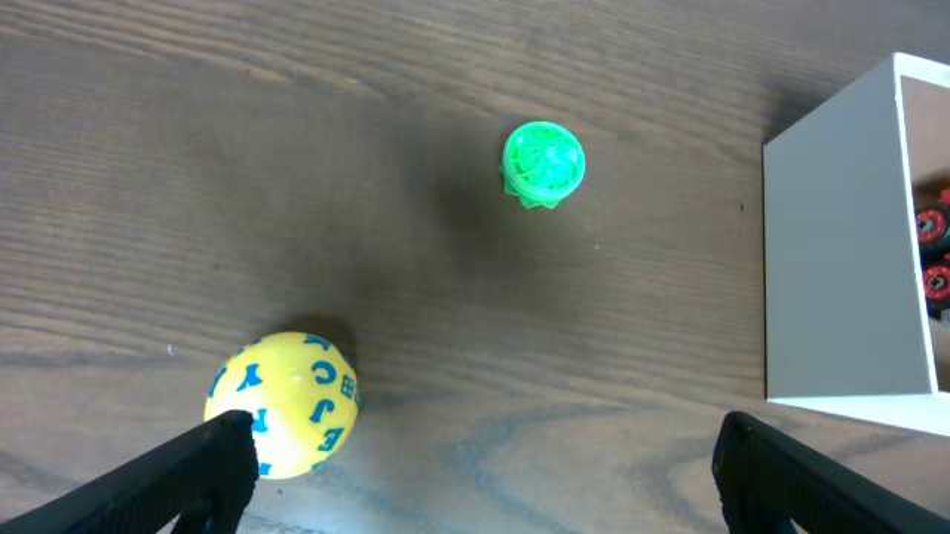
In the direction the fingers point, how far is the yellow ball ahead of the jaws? 8.9 centimetres
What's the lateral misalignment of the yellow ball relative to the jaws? Left: 8.0 centimetres
